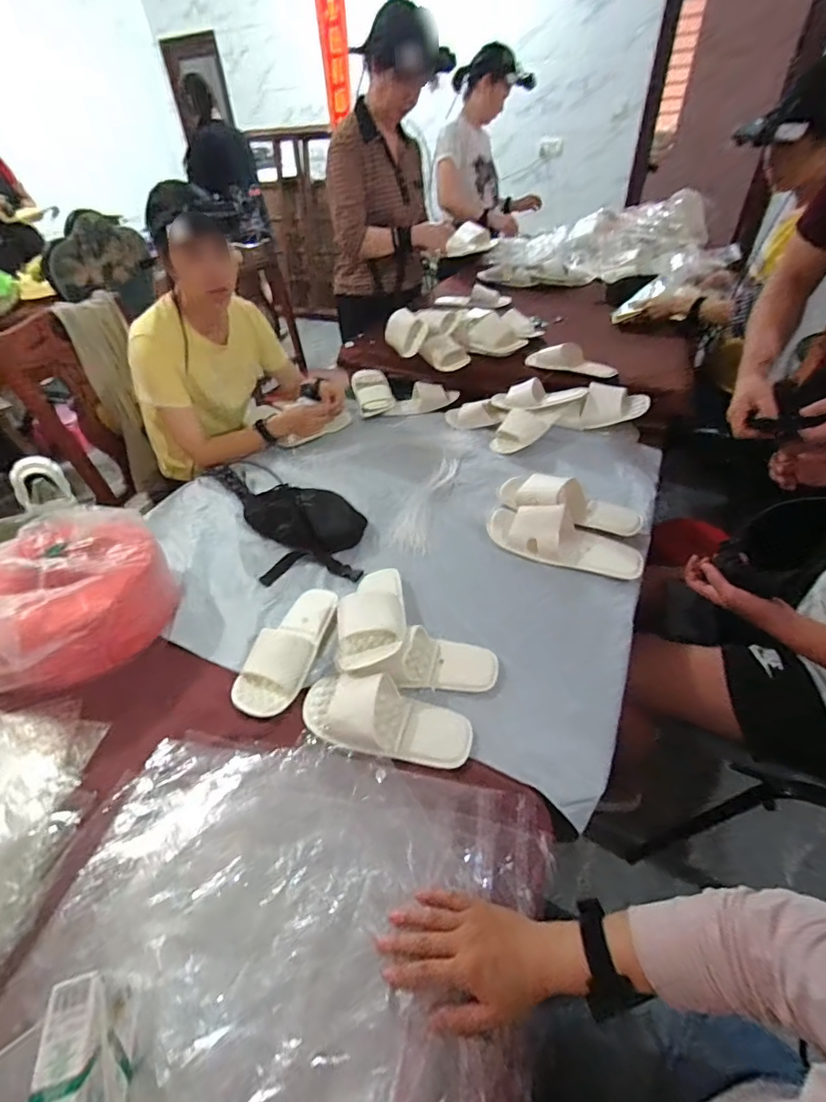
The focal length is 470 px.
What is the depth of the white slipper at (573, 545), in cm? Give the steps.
Edge pixels: (486, 525), (644, 560)
Physical size parallel to the image plane ≈ 29.4 cm
Apparent size = √((644 - 486)² + (560 - 525)²) = 162 px
Distance = focal length × physical size / apparent size = 470 × 29.4 / 162 = 85.3 cm
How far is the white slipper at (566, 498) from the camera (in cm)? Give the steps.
Edge pixels: (502, 484), (644, 522)
Physical size parallel to the image plane ≈ 28.5 cm
Apparent size = √((644 - 502)² + (522 - 484)²) = 147 px
Distance = focal length × physical size / apparent size = 470 × 28.5 / 147 = 91.1 cm
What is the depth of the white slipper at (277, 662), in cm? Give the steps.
Edge pixels: (318, 588), (253, 718)
Physical size parallel to the image plane ≈ 22.3 cm
Apparent size = √((318 - 253)² + (718 - 588)²) = 145 px
Distance = focal length × physical size / apparent size = 470 × 22.3 / 145 = 72.3 cm
